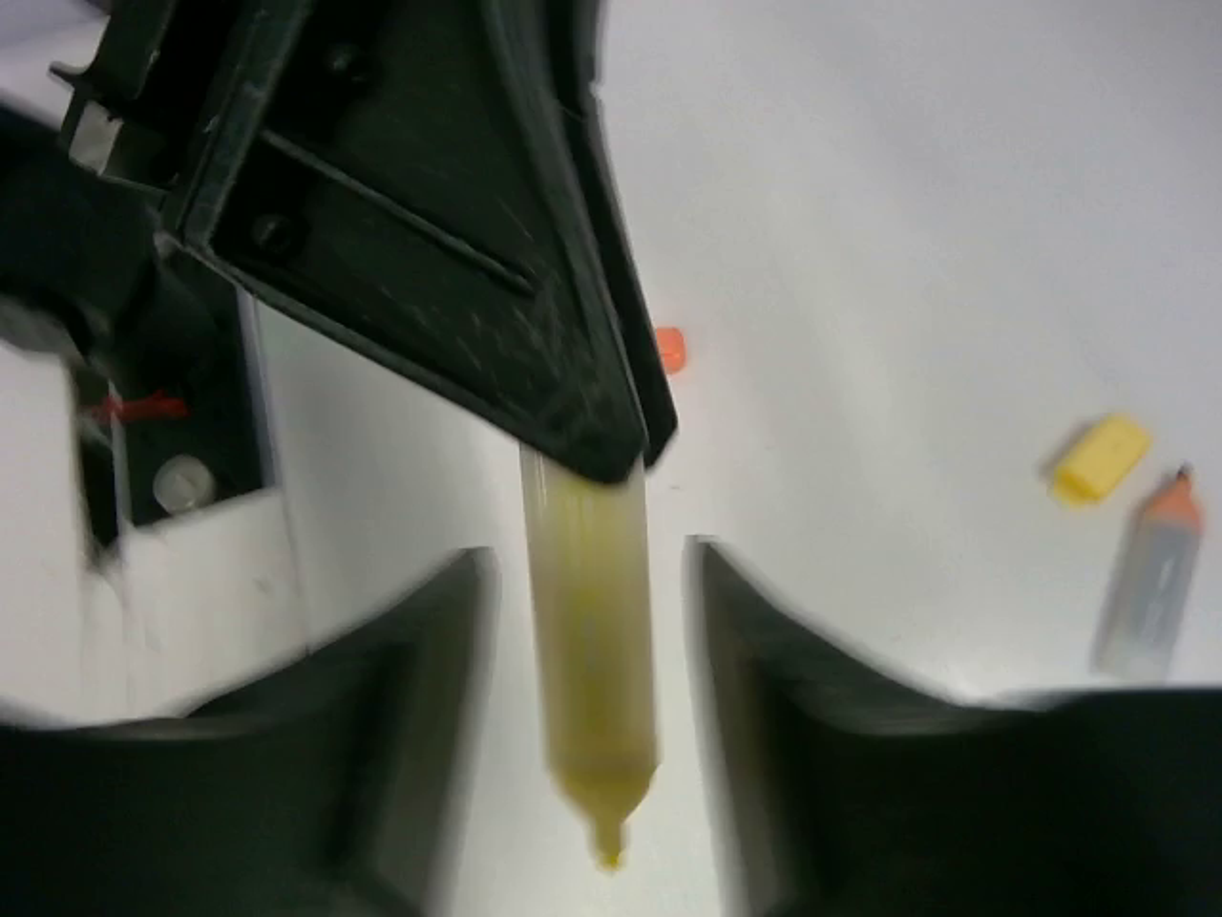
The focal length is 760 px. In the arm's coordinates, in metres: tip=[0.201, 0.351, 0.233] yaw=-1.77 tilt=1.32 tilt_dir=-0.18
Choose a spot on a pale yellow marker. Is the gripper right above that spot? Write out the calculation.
Pale yellow marker: pixel (587, 543)
Going straight down, the gripper lands at: (588, 561)
Error right in the picture ≈ 0.002 m
Error up in the picture ≈ -0.003 m
Picture right, in the arm's axes = (cos(yaw), sin(yaw)) = (cos(-1.77), sin(-1.77)) = (-0.198, -0.980)
Picture up, in the arm's axes = (-sin(yaw), cos(yaw)) = (0.980, -0.198)
Move = error right × picture right + error up × picture up = 0.002 × (-0.198, -0.980) + (-0.003) × (0.980, -0.198) = (-0.003, -0.001) m
New position = tip + move = (0.201, 0.351) + (-0.003, -0.001) = (0.198, 0.350) m
Length of the move = √((-0.003)² + (-0.001)²) = 0.003 m
Lined up (within 0.02 m)? 0.003 < 0.02, so yes
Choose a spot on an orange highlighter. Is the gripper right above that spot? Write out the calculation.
Orange highlighter: pixel (1159, 558)
Going straight down, the gripper lands at: (588, 561)
Error right in the picture ≈ 0.227 m
Error up in the picture ≈ 0.053 m
Picture right, in the arm's axes = (cos(yaw), sin(yaw)) = (cos(-1.77), sin(-1.77)) = (-0.198, -0.980)
Picture up, in the arm's axes = (-sin(yaw), cos(yaw)) = (0.980, -0.198)
Move = error right × picture right + error up × picture up = 0.227 × (-0.198, -0.980) + 0.053 × (0.980, -0.198) = (0.007, -0.233) m
New position = tip + move = (0.201, 0.351) + (0.007, -0.233) = (0.208, 0.118) m
Length of the move = √(0.007² + (-0.233)²) = 0.233 m
Lined up (within 0.02 m)? 0.233 ≥ 0.02, so no
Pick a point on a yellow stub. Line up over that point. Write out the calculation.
Yellow stub: pixel (1114, 444)
Going straight down, the gripper lands at: (588, 561)
Error right in the picture ≈ 0.213 m
Error up in the picture ≈ 0.101 m
Picture right, in the arm's axes = (cos(yaw), sin(yaw)) = (cos(-1.77), sin(-1.77)) = (-0.198, -0.980)
Picture up, in the arm's axes = (-sin(yaw), cos(yaw)) = (0.980, -0.198)
Move = error right × picture right + error up × picture up = 0.213 × (-0.198, -0.980) + 0.101 × (0.980, -0.198) = (0.057, -0.229) m
New position = tip + move = (0.201, 0.351) + (0.057, -0.229) = (0.258, 0.122) m
Length of the move = √(0.057² + (-0.229)²) = 0.236 m
Lined up before the move (within 0.02 m)? 0.236 ≥ 0.02, so no
